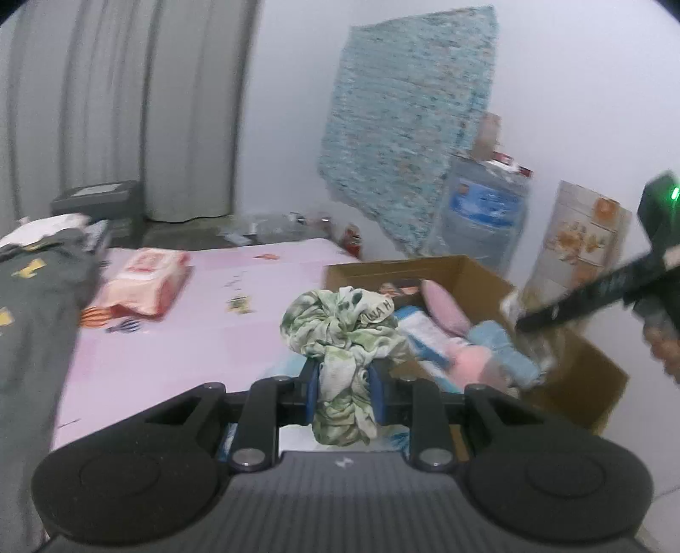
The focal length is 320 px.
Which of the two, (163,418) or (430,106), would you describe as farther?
(430,106)

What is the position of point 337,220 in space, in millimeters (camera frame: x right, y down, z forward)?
(-48, -462, 2094)

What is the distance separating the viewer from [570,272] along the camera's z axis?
0.655 meters

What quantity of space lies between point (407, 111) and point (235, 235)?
4.550ft

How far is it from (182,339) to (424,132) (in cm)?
130.6

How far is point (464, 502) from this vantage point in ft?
0.149

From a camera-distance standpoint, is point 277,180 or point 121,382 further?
point 277,180

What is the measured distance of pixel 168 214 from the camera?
84.50 inches

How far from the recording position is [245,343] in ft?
1.472

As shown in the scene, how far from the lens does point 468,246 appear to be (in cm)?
90.4

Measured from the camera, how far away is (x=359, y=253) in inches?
72.60

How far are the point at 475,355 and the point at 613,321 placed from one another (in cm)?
65.8

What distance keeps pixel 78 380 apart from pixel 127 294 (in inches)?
7.24

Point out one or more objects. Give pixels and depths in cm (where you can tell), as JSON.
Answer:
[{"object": "blue cloth", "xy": [408, 128], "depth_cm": 136.1}, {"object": "green-and-white fabric scrunchie", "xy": [340, 336], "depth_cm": 14.1}, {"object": "water jug", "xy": [480, 213]}, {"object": "grey blanket", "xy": [30, 319]}, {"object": "pink-and-white wipes pack", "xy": [145, 283], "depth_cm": 45.6}, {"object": "cardboard box", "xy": [451, 266], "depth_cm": 56.7}]

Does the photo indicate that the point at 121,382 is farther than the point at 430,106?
No

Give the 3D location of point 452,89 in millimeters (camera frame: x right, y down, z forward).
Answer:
(457, -850, 1101)

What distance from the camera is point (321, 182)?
219.6 cm

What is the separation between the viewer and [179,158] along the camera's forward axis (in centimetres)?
198.4
